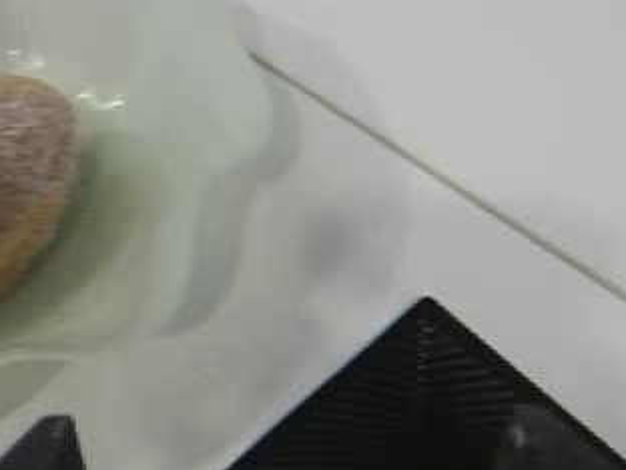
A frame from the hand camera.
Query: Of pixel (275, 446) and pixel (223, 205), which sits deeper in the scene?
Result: Between pixel (223, 205) and pixel (275, 446), the one that lies farther from the camera is pixel (223, 205).
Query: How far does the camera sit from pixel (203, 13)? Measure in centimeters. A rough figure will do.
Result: Seen from the camera, pixel (203, 13) lies at a depth of 32 centimetres.
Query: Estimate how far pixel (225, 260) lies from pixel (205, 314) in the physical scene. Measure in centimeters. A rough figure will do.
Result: Pixel (225, 260) lies at a distance from pixel (205, 314) of about 2 centimetres.
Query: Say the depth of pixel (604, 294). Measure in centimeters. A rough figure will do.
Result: The z-distance from the camera to pixel (604, 294) is 31 centimetres.
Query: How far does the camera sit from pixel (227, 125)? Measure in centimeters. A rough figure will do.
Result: Pixel (227, 125) is at a depth of 30 centimetres.
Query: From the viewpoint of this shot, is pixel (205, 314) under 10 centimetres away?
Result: nope
